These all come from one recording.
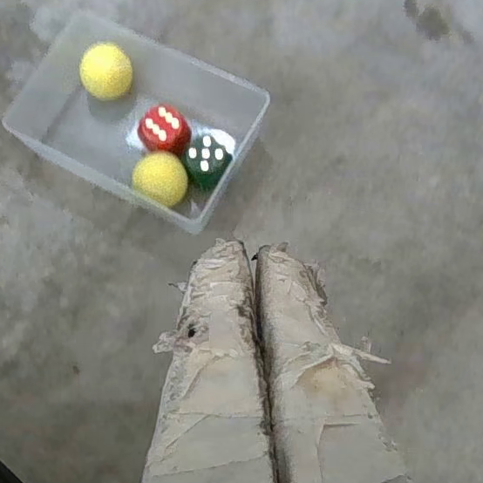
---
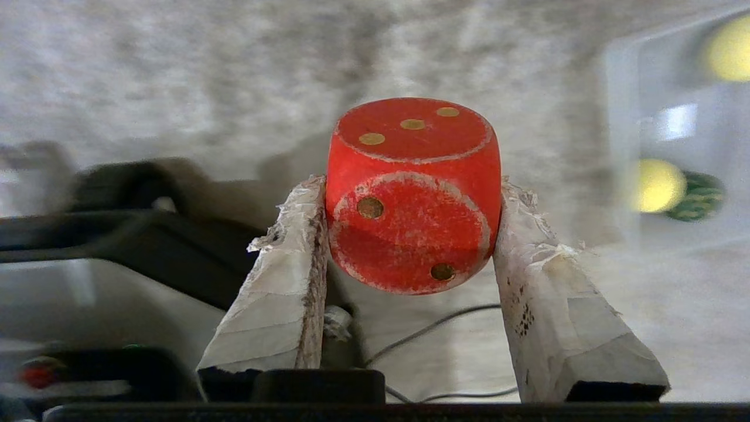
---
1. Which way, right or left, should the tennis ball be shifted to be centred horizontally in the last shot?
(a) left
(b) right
(a)
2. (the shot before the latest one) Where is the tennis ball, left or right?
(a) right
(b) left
(b)
